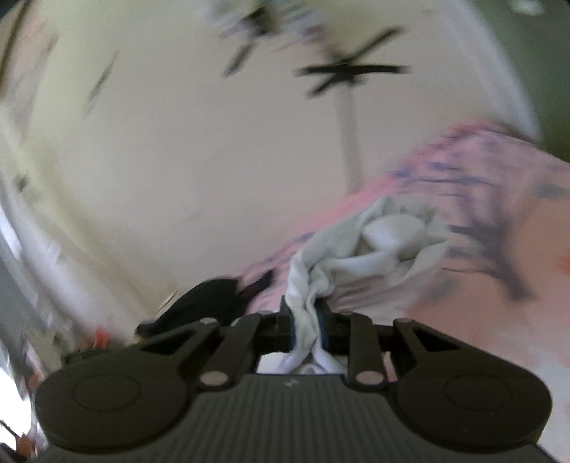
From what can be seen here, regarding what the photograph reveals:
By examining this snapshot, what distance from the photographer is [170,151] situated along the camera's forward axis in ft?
2.100

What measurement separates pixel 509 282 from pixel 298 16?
55.5 centimetres

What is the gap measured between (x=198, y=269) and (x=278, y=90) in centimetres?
60.1

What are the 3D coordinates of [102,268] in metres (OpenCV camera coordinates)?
(-0.797, 0.125, 0.897)

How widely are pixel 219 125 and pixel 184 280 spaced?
0.556 m

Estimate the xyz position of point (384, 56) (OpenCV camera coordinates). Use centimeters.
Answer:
(19.1, -37.9, 43.0)

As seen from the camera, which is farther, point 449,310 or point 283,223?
point 283,223

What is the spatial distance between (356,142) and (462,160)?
0.237 metres

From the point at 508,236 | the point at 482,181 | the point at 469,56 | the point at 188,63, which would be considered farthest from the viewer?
the point at 188,63

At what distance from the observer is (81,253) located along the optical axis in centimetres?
86.1

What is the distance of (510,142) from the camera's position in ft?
1.050

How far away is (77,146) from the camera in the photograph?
2.228 ft

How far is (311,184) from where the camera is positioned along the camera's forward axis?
62.0 cm

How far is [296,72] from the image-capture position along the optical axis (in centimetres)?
48.9

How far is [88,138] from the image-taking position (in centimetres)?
65.6

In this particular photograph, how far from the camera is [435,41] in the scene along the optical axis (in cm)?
37.9

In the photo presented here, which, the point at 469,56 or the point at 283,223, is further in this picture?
the point at 283,223

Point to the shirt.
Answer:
(385, 242)
